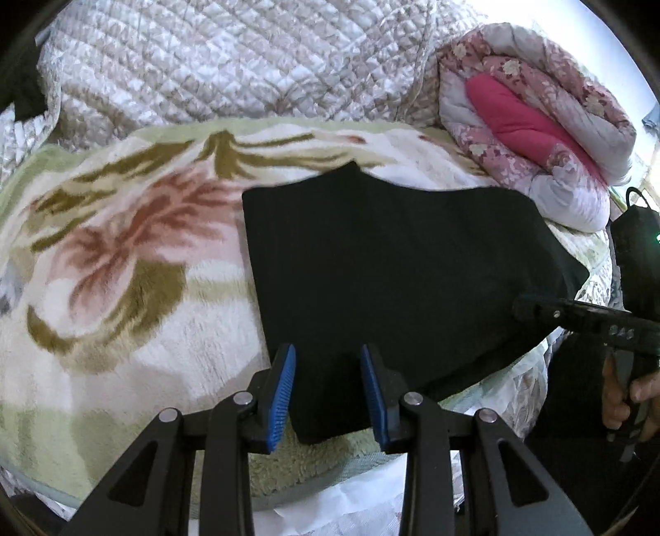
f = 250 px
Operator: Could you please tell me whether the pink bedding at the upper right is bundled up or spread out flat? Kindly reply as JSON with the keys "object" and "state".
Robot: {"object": "pink bedding", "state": "bundled up"}
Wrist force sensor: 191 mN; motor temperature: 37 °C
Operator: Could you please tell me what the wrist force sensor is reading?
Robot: The wrist force sensor is reading 191 mN.
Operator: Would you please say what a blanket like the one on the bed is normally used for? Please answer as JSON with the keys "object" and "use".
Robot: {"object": "blanket", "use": "keeping a person warm, especially while resting or sleeping"}
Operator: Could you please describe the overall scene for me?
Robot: A black piece of fabric lies on a soft, cream-coloured blanket with a floral pattern, and shiny quilted material and a pink floral bundle of bedding are behind it. Two black gripper fingers with blue inner pads reach in from the bottom of the view. At the right, a hand is holding another black gripper-like device near the fabric.
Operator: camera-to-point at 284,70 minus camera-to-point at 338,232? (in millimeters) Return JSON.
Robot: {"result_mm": 143}
